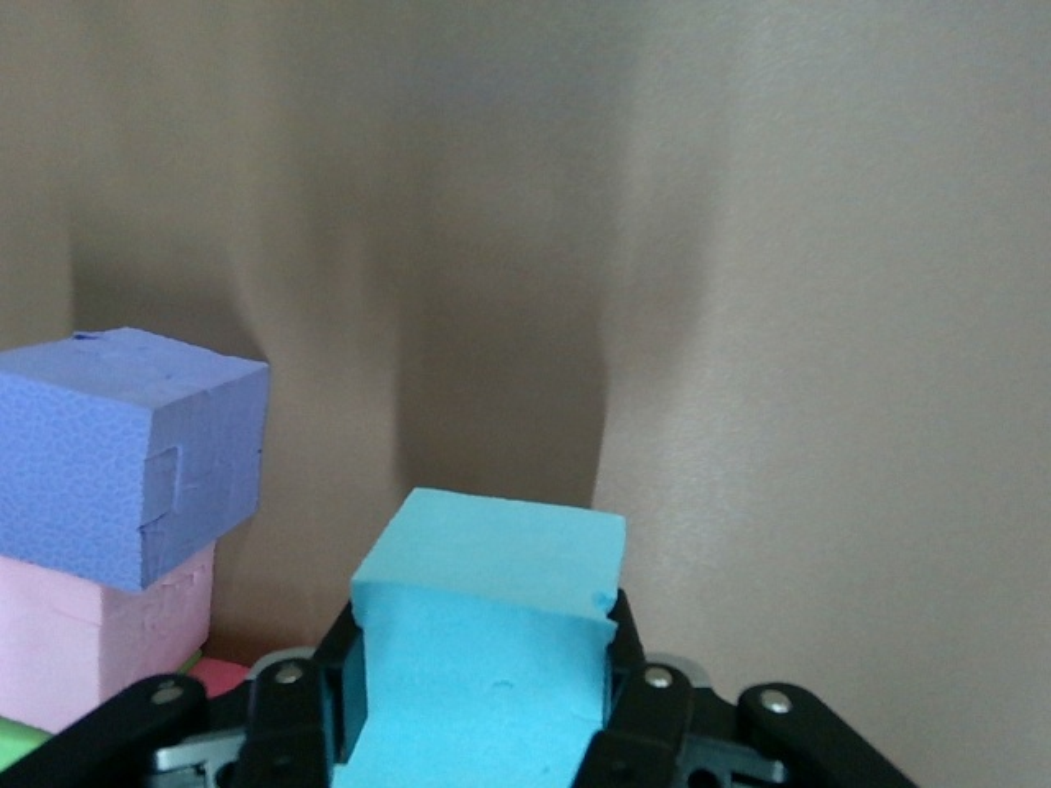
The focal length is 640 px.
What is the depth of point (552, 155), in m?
0.197
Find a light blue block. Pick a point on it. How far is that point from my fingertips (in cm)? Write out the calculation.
Where the fingertips would meet: pixel (490, 641), depth ≈ 16.4 cm
Light blue block: pixel (486, 595), depth ≈ 13.1 cm
Ahead = object depth - fingertip depth = 13.1 - 16.4 = -3.3 cm
Right of the fingertips ≈ 0.1 cm
Down from the fingertips ≈ -2.2 cm
Straight-line distance = √(ahead² + right² + down²) = √((-3.3)² + 0.1² + (-2.2)²) = 4.0 cm
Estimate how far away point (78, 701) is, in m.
0.202
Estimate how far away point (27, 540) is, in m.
0.184
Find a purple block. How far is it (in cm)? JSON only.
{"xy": [133, 427], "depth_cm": 17.0}
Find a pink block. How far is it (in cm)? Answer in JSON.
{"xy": [82, 639], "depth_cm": 19.4}
